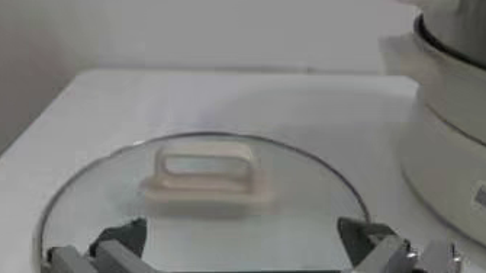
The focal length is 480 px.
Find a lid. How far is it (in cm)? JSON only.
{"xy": [241, 199], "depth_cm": 40.0}
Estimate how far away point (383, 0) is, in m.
0.687
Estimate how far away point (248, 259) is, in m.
0.378
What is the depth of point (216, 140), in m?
0.544
